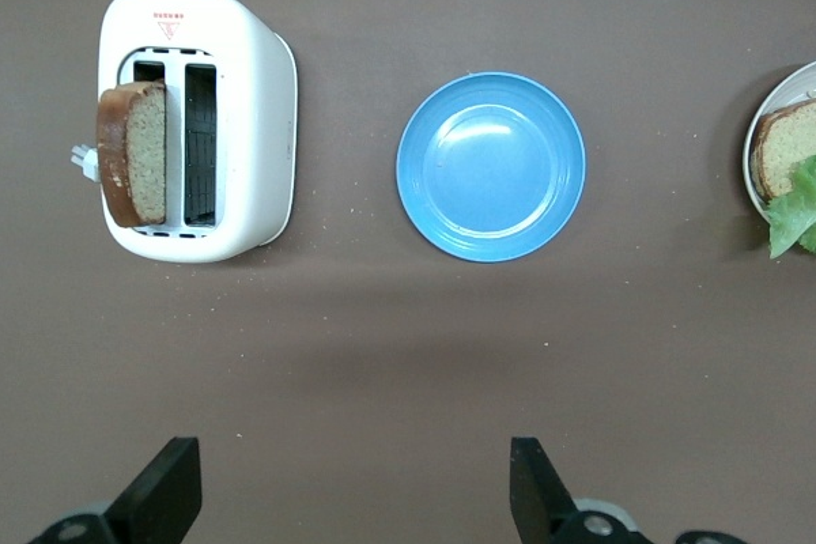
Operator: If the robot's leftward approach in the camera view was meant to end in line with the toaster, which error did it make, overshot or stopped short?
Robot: stopped short
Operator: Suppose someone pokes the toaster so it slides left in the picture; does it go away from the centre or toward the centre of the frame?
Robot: away from the centre
